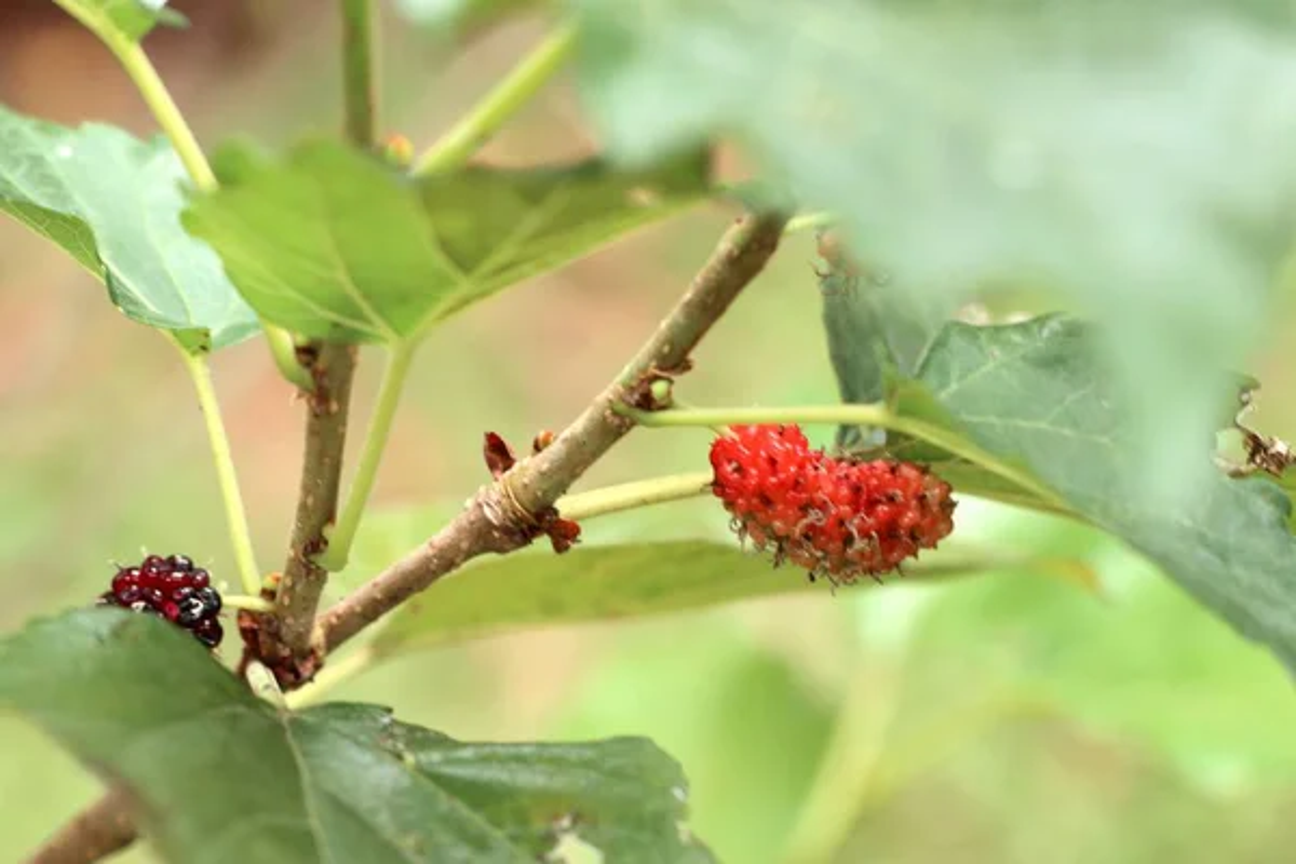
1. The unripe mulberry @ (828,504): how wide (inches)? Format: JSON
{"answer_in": 0.5}
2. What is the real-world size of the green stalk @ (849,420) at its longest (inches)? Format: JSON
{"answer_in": 1.7}
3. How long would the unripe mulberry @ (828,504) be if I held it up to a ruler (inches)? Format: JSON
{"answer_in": 0.9}
